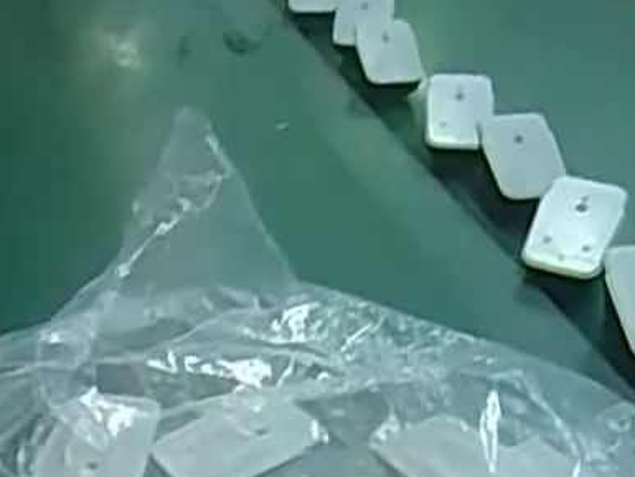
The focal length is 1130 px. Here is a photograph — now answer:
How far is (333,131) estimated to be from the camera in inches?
31.76

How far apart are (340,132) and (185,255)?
0.943ft

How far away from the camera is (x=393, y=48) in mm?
802

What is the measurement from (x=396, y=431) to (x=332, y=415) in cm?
2.9

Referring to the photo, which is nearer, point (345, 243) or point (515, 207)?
point (515, 207)

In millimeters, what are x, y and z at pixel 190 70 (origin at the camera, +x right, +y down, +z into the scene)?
(-91, -121, 817)

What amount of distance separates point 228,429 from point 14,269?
1.764ft

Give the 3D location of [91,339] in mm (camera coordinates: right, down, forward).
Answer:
(-93, 41, 464)

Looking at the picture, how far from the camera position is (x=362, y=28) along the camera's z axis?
0.81 m

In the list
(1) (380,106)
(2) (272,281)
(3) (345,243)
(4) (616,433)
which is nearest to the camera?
(4) (616,433)

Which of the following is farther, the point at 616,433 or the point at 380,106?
the point at 380,106

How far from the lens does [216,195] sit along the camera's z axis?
51.3 centimetres

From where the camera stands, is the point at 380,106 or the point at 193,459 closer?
the point at 193,459

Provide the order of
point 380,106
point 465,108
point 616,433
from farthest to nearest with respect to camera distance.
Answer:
1. point 380,106
2. point 465,108
3. point 616,433

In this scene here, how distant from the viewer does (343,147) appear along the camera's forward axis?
0.81 m

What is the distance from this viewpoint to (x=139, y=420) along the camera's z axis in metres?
0.46

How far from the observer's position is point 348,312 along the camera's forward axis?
0.53m

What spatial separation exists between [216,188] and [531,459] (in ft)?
0.60

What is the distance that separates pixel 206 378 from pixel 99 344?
0.05 meters

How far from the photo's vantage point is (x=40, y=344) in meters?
0.46

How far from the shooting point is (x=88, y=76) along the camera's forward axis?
0.83 metres

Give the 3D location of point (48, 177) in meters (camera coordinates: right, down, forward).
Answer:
(-0.210, -0.048, 0.884)

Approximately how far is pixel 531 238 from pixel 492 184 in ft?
0.26
